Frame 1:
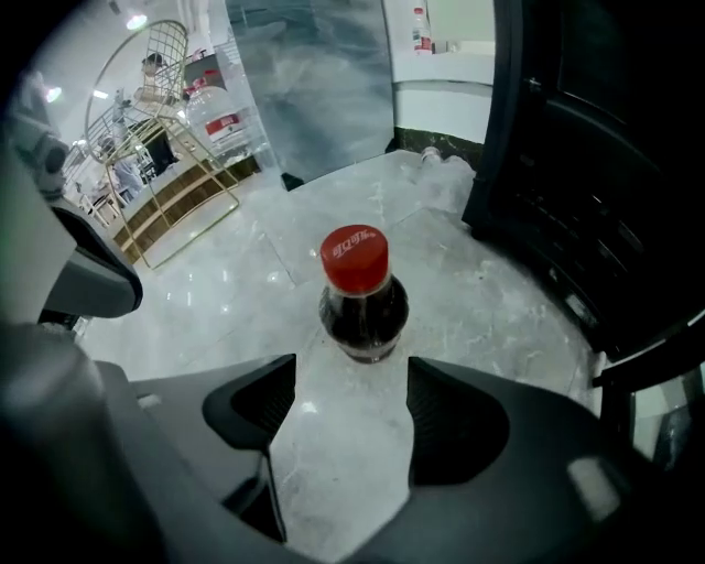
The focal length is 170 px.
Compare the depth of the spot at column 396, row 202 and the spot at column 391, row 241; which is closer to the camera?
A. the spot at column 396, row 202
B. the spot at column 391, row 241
B. the spot at column 391, row 241
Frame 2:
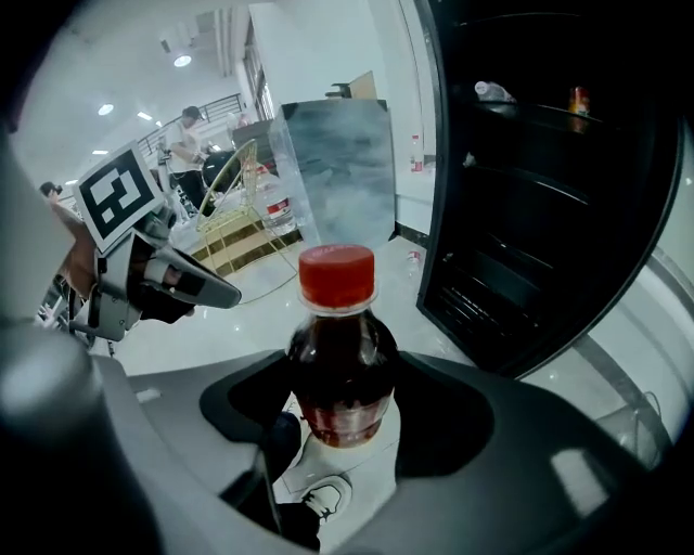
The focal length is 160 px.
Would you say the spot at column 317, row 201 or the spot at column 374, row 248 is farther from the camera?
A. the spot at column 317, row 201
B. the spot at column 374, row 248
B. the spot at column 374, row 248
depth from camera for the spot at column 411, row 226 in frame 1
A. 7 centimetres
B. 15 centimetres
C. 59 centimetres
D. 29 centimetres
D. 29 centimetres
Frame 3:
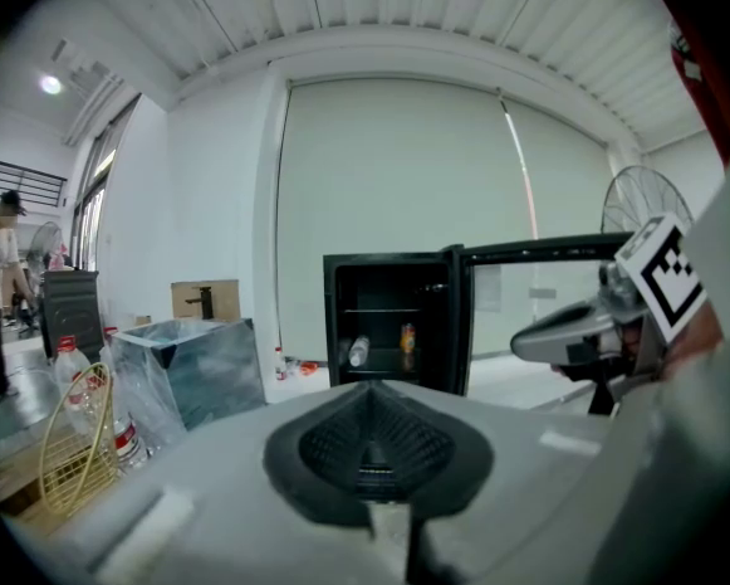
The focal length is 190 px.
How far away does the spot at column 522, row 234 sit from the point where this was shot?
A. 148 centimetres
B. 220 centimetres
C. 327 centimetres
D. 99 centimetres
D. 99 centimetres
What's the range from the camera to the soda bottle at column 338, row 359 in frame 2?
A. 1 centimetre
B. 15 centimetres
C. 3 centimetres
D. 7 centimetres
D. 7 centimetres
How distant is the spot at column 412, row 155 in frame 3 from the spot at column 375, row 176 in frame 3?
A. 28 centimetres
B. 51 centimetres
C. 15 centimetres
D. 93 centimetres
A. 28 centimetres
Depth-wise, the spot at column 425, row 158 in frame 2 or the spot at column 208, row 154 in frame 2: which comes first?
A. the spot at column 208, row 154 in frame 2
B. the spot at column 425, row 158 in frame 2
B. the spot at column 425, row 158 in frame 2
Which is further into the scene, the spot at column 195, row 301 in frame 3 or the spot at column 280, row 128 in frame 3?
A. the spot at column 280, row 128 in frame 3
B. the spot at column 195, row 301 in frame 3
A. the spot at column 280, row 128 in frame 3
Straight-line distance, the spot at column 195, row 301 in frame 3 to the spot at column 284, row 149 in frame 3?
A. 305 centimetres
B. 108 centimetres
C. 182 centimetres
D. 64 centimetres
B. 108 centimetres
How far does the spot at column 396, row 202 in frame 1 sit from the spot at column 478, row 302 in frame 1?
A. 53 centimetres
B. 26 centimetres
B. 26 centimetres
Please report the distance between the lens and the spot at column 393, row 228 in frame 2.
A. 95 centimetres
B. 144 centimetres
A. 95 centimetres
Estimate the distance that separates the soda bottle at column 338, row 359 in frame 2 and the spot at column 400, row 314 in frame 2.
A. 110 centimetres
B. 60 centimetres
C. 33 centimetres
B. 60 centimetres
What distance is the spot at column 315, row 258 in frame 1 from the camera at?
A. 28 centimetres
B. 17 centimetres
A. 28 centimetres
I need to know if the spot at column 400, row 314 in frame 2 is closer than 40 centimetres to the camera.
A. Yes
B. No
B. No
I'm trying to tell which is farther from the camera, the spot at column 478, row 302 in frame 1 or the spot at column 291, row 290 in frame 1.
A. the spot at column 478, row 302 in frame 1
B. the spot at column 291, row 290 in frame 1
B. the spot at column 291, row 290 in frame 1
